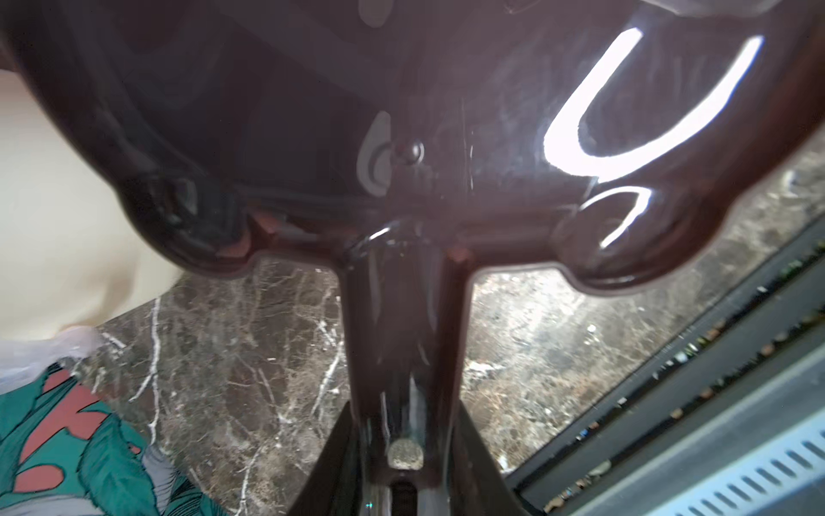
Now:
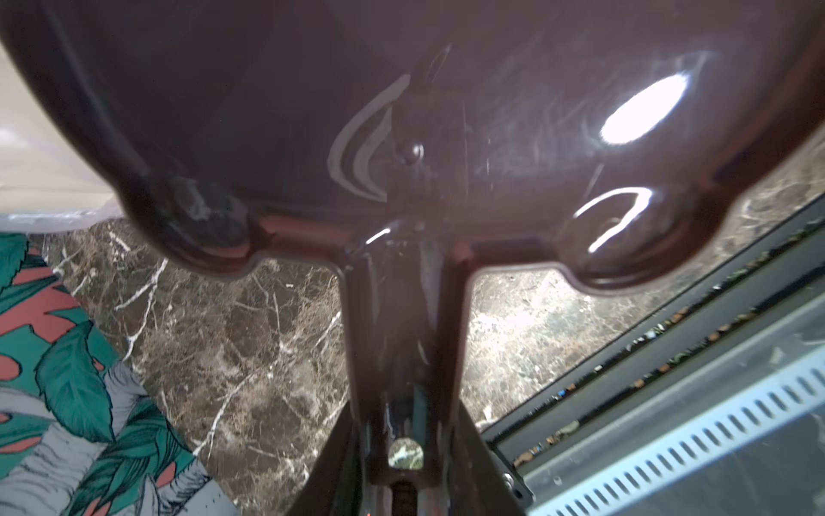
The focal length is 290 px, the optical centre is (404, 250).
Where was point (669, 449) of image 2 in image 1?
[729, 485]
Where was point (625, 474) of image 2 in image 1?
[677, 514]
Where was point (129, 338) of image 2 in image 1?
[149, 425]
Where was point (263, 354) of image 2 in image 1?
[266, 426]
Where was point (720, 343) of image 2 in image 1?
[777, 358]
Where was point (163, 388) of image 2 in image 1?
[191, 465]
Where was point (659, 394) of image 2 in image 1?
[706, 425]
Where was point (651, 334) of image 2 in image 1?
[682, 357]
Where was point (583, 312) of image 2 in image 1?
[590, 344]
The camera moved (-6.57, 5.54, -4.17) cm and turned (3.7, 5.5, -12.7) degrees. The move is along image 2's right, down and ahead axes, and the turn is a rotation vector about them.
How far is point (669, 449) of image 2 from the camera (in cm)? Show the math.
In image 1: (729, 485)
Lens distortion: small, but non-square pixels can throw off triangulation
Estimated depth ≈ 26.4 cm
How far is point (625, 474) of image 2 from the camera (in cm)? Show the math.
In image 1: (677, 514)
Lens distortion: small, but non-square pixels can throw off triangulation
Estimated depth ≈ 27.6 cm
